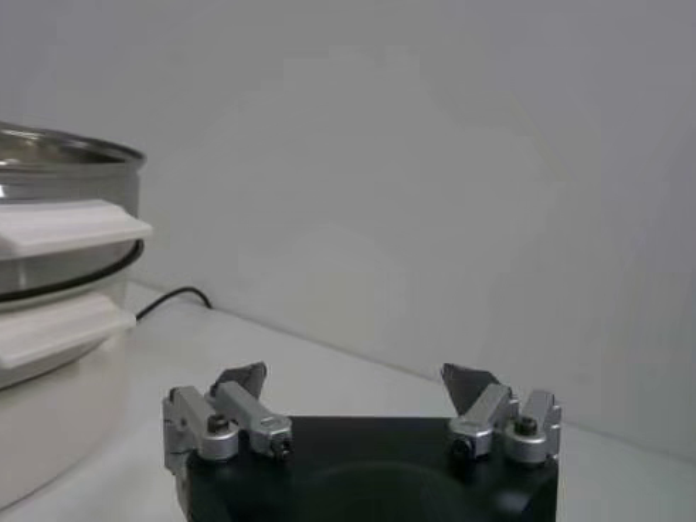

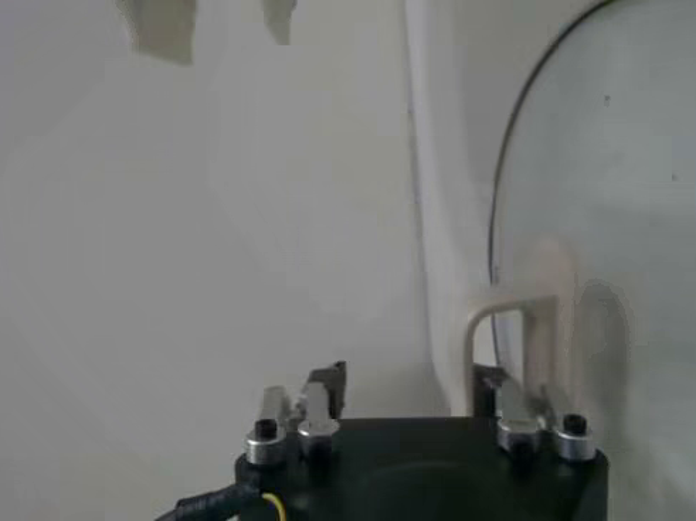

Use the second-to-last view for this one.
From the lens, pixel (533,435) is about 15.1 centimeters away.
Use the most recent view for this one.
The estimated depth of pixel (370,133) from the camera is 58.0 centimeters.
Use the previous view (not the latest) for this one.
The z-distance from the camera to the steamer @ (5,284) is 23.7 centimeters.
